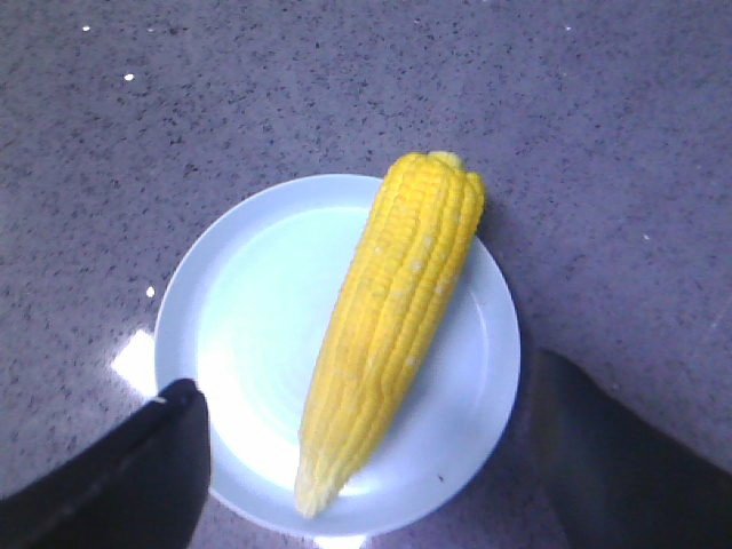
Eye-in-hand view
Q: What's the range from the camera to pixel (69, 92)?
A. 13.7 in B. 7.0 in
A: A
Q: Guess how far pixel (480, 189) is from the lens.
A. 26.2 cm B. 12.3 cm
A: A
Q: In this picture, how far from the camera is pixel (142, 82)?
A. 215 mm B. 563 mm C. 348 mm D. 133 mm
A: C
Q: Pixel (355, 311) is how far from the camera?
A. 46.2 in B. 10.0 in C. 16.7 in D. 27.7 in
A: B
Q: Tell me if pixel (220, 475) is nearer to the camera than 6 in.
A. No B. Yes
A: A
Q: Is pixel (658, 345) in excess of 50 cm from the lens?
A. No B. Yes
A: A
